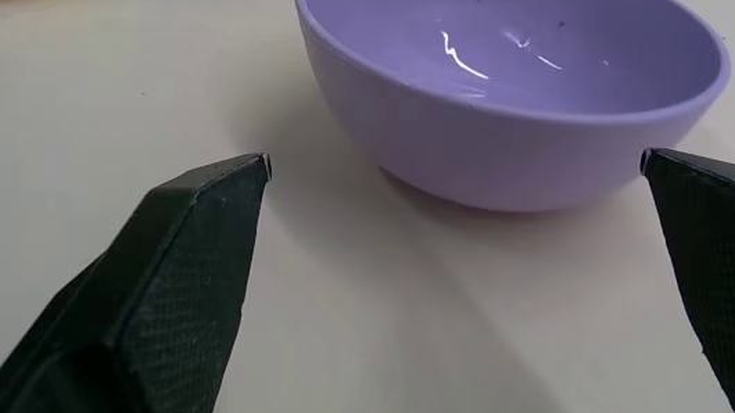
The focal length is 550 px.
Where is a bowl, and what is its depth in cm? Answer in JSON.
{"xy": [504, 74], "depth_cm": 22.9}
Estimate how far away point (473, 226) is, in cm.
17.1
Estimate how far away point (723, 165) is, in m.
0.083
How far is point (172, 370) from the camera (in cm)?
6.4
